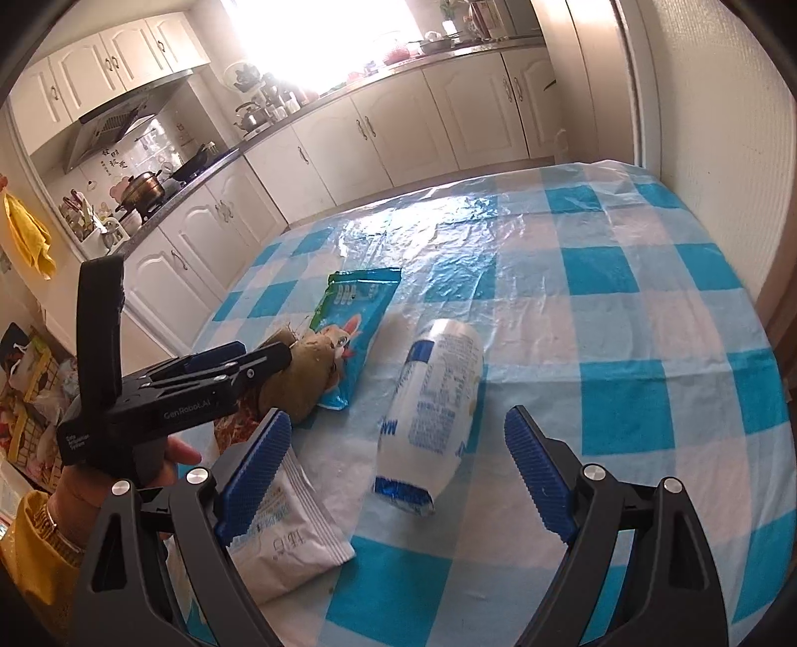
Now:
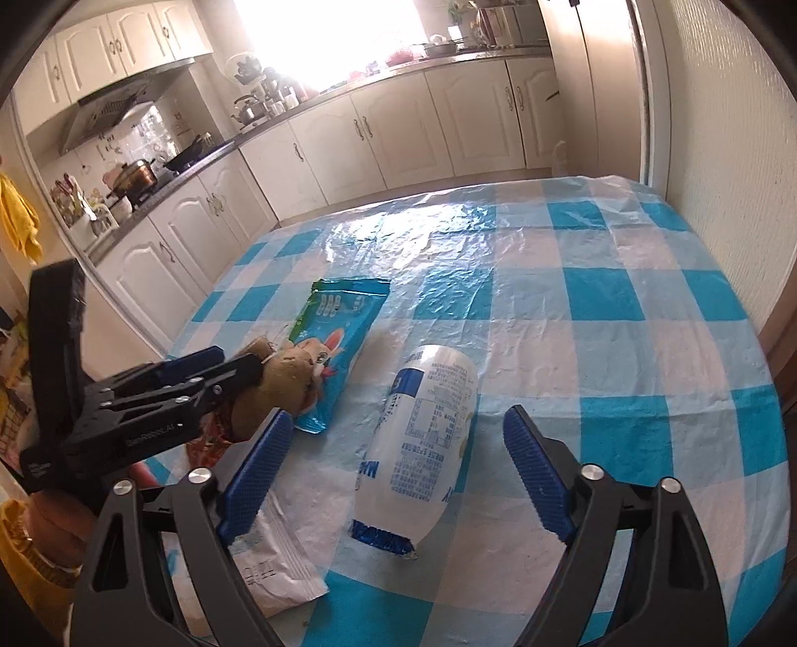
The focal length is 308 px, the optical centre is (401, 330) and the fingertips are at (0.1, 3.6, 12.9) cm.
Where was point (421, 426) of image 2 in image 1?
[433, 388]
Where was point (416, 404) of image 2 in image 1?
[428, 369]
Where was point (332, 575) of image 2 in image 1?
[357, 539]
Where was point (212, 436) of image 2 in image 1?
[241, 419]
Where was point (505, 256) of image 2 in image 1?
[507, 241]
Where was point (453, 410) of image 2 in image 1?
[461, 373]
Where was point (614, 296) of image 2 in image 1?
[609, 272]
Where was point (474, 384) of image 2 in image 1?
[480, 352]
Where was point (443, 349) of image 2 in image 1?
[451, 322]
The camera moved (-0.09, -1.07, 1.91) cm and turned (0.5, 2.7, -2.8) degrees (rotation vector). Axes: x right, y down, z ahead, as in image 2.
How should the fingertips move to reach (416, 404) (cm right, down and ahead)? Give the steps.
Match in image 1: (428, 369)
Lens distortion: small
Without the rotation = (428, 369) rotated by (-0.5, -2.7, 2.8) degrees = (411, 373)
Disparity in y = 373 − 404 = -31 px
Pixels from centre = 373 − 330 = 43 px
Depth = (focal length × move down − pixels from centre × move ahead) / disparity = (308 × (-1.07) − 43 × 1.91) / (-31) = (-329.56 − 82.13) / (-31) = -411.69 / (-31) = 13.3 cm
Right of the camera = (x − centre x) × depth / focal length = (416 − 401) × 13.3 / 308 = 0.6 cm
Down from the camera = (y − centre y) × depth / focal length = (404 − 330) × 13.3 / 308 = 3.2 cm
Offset = (right, down, depth) − fingertips = (0.6, 3.2, 13.3) − (0.1, 3.6, 12.9) = (0.5, -0.4, 0.4) cm
Between the fingers? yes
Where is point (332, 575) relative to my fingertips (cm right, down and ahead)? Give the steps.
Match in image 1: (357, 539)
Lens distortion: too large to triangulate
Depth by eye ≈ 11.6 cm
Right of the camera ≈ -3.5 cm
Down from the camera ≈ 12.4 cm
Offset = (right, down, depth) − fingertips = (-3.5, 12.4, 11.6) − (0.1, 3.6, 12.9) = (-3.6, 8.8, -1.3) cm
Between the fingers? no
